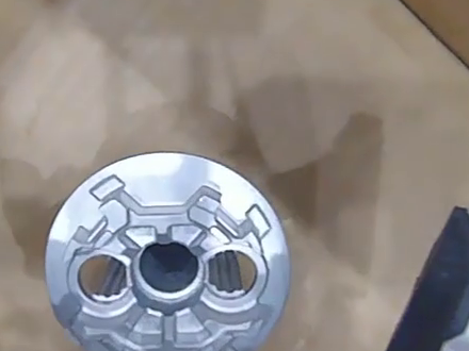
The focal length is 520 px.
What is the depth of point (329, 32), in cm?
16.3
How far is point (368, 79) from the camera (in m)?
0.166
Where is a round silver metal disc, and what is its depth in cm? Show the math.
Location: (164, 258)
Opposite edges: (46, 268), (289, 268)
Apparent span = 289 − 46 = 243 px
Real span ≈ 5.5 cm
Distance = focal length × real span / apparent span = 520 × 5.5 / 243 = 11.8 cm
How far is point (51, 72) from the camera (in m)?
0.167
